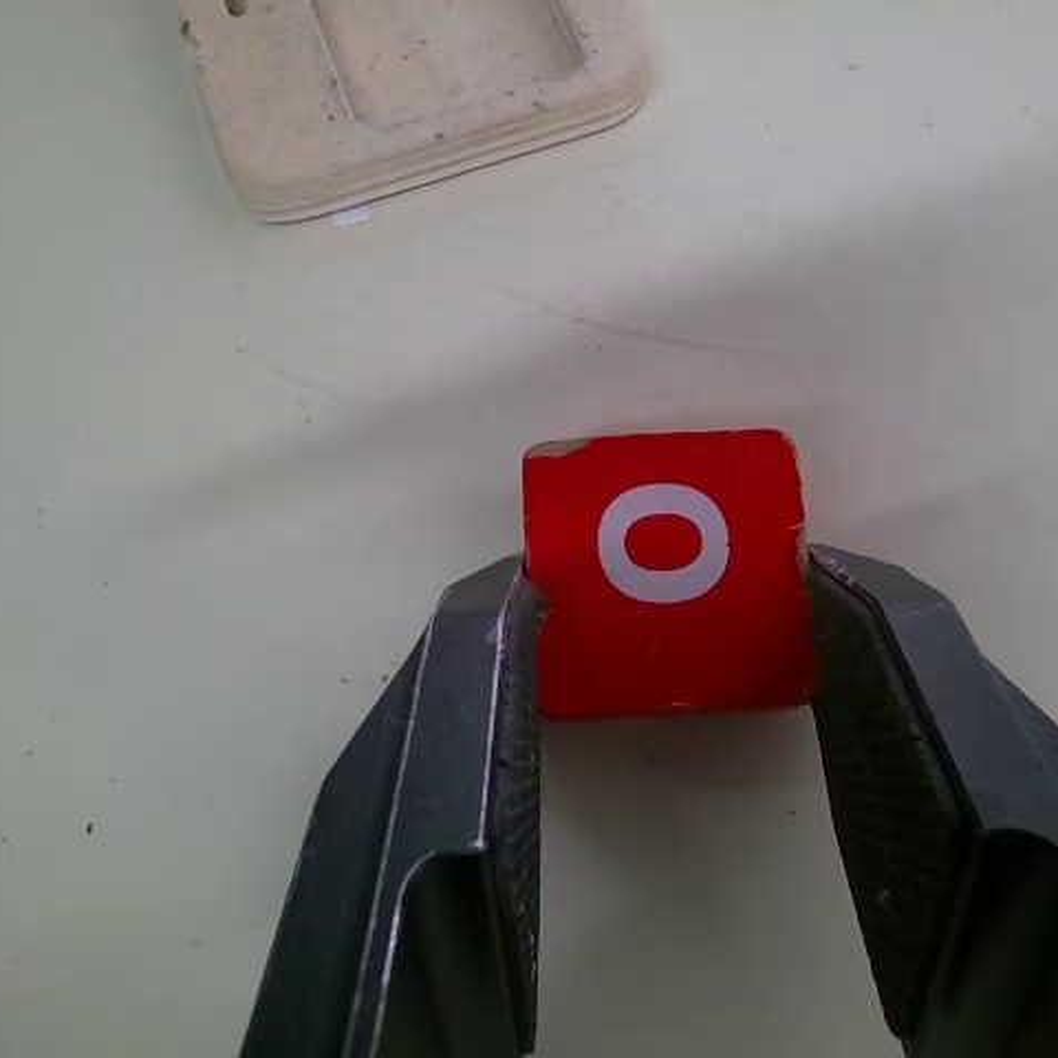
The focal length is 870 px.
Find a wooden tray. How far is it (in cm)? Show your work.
Location: (344, 104)
Edge pixels: (208, 110), (633, 110)
Size in pixels = 633 − 208 = 425 px
Real size ≈ 6.2 cm
Distance = focal length × real size ÷ size in pixels = 870 × 6.2 ÷ 425 = 12.7 cm
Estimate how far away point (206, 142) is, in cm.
13.4
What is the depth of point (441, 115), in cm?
12.5
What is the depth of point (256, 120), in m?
0.124
